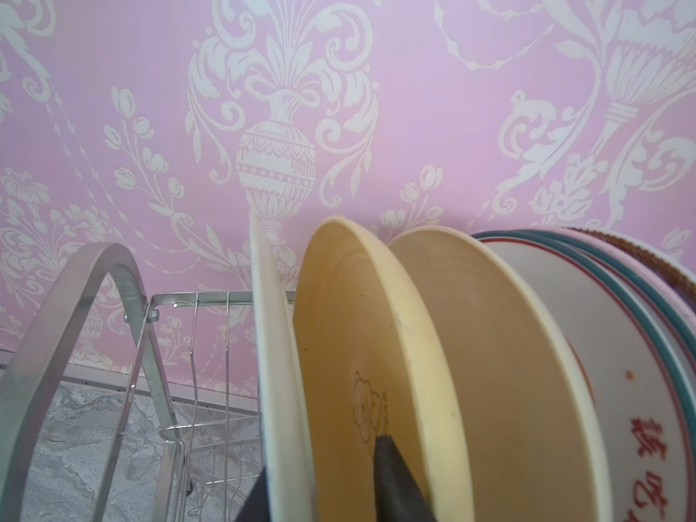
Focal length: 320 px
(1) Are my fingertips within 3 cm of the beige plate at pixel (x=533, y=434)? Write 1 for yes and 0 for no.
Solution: 0
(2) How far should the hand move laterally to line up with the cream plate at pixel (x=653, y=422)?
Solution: 12.7 cm to the right
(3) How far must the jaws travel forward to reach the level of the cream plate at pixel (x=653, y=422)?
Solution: 2.4 cm
